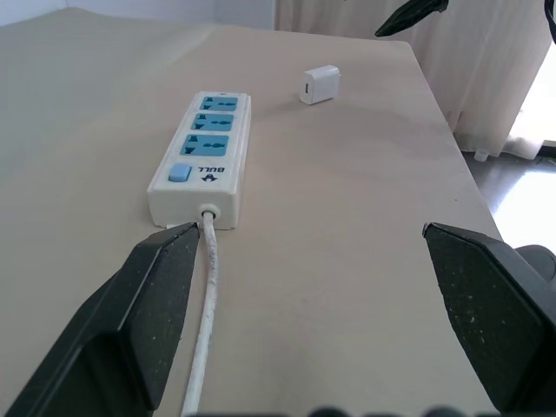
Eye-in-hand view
Measured from the camera, pixel [478, 258] is 3.0 inches away.
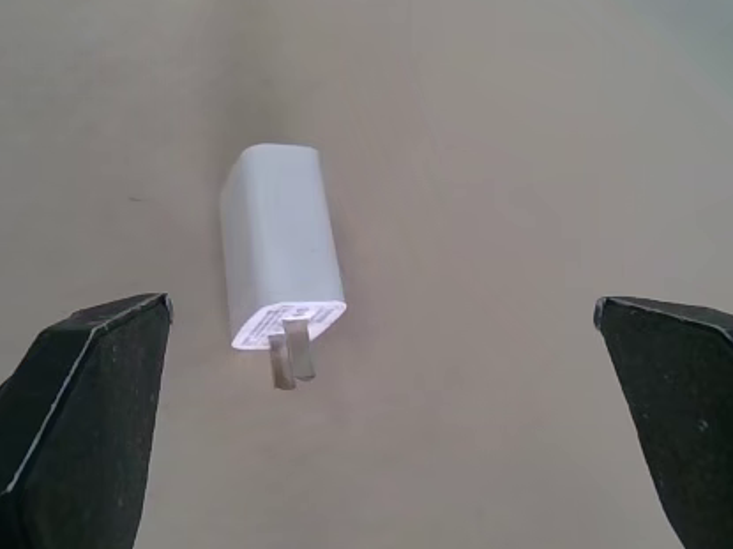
Measured from the camera, pixel [691, 472] is 3.2 inches away.
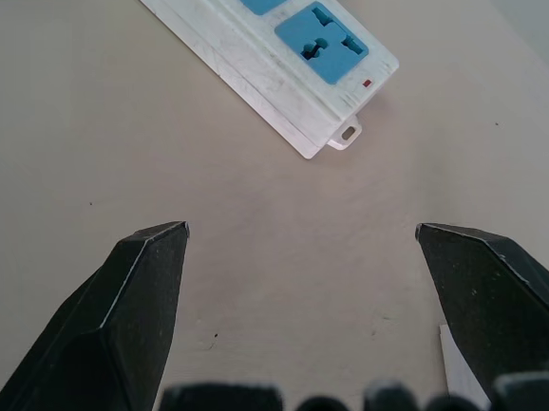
Measured from the camera, pixel [119, 313] is 2.4 inches away.
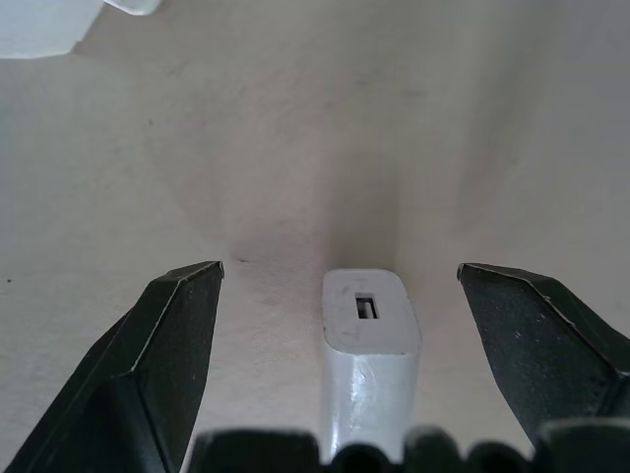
Measured from the camera, pixel [165, 454] is 2.6 inches away.
